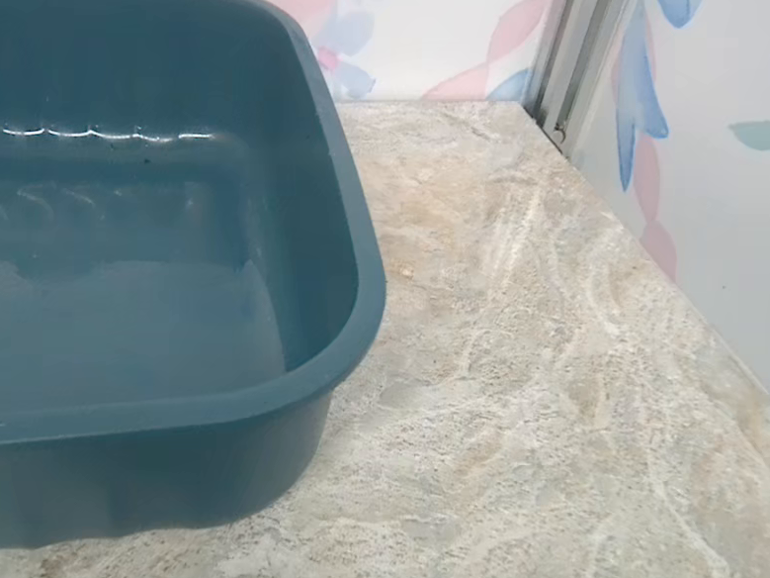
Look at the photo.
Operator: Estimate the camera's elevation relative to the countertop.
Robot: 18.8 cm
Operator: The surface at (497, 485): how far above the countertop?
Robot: 0.0 cm
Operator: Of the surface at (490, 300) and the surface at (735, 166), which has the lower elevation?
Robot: the surface at (490, 300)
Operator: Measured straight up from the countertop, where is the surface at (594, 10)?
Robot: 5.3 cm
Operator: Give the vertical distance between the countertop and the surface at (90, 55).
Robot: 5.0 cm
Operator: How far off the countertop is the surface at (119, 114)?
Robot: 2.4 cm
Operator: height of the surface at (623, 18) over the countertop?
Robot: 5.6 cm
